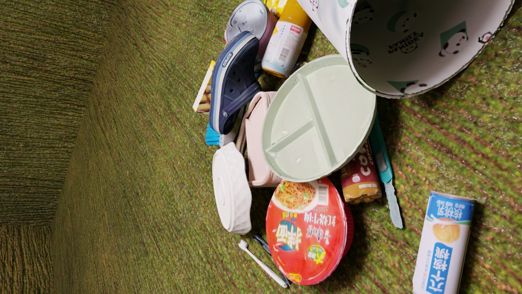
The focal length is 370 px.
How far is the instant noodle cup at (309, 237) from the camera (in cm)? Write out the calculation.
Edge pixels: (309, 181), (309, 285)
Real size parallel to the image plane ≈ 18.0 cm
Size in the image = 285 − 181 = 104 px
Distance = focal length × real size ÷ size in the image = 370 × 18.0 ÷ 104 = 64.0 cm
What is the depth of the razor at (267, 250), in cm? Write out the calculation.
Edge pixels: (255, 233), (290, 284)
Real size parallel to the image plane ≈ 12.5 cm
Size in the image = √((290 − 255)² + (284 − 233)²) = 62 px
Distance = focal length × real size ÷ size in the image = 370 × 12.5 ÷ 62 = 74.6 cm
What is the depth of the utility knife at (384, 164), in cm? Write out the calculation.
Edge pixels: (372, 126), (400, 228)
Real size parallel to the image plane ≈ 16.7 cm
Size in the image = √((400 − 372)² + (228 − 126)²) = 106 px
Distance = focal length × real size ÷ size in the image = 370 × 16.7 ÷ 106 = 58.3 cm
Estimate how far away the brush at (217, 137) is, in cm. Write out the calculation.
Edge pixels: (259, 69), (207, 145)
Real size parallel to the image plane ≈ 23.0 cm
Size in the image = √((259 − 207)² + (145 − 69)²) = 92 px
Distance = focal length × real size ÷ size in the image = 370 × 23.0 ÷ 92 = 92.5 cm
